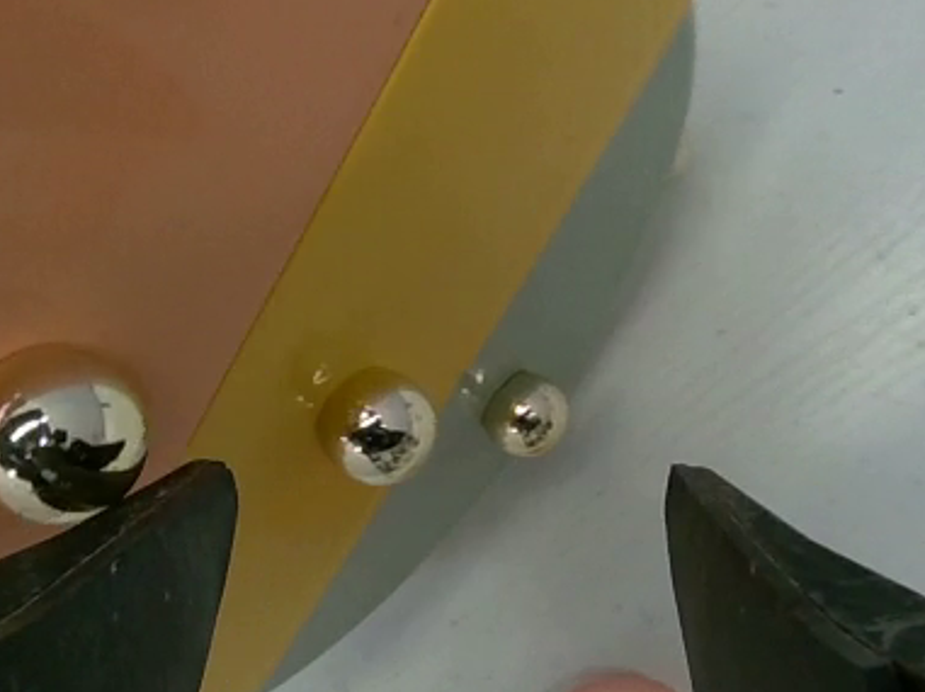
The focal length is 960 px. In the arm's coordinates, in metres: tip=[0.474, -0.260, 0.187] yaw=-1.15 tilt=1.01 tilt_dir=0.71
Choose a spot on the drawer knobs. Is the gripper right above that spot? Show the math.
Drawer knobs: pixel (382, 428)
Going straight down, the gripper lands at: (688, 463)
Gap right in the picture ≈ -0.024 m
Gap up in the picture ≈ 0.010 m
Picture right, in the arm's axes = (cos(yaw), sin(yaw)) = (cos(-1.15), sin(-1.15)) = (0.408, -0.913)
Picture up, in the arm's axes = (-sin(yaw), cos(yaw)) = (0.913, 0.408)
Move = gap right × picture right + gap up × picture up = -0.024 × (0.408, -0.913) + 0.010 × (0.913, 0.408) = (-0.001, 0.026) m
Target = tip + move = (0.474, -0.260) + (-0.001, 0.026) = (0.473, -0.234) m
Distance to move = √((-0.001)² + 0.026²) = 0.026 m
Lined up (within 0.02 m)? 0.026 ≥ 0.02, so no
